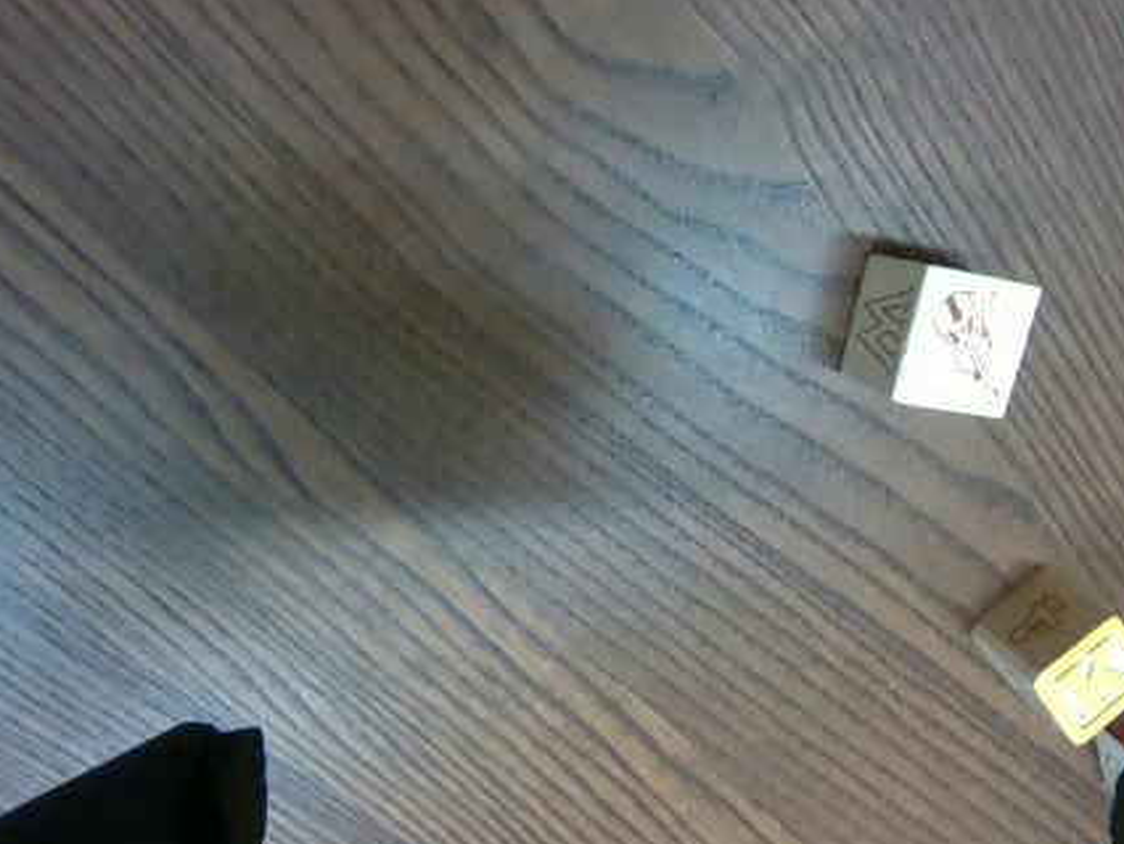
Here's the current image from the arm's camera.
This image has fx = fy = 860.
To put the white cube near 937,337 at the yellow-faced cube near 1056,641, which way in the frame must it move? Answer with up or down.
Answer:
down
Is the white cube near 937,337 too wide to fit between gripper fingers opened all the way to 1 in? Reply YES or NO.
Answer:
YES
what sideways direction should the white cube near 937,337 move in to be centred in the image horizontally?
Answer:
left
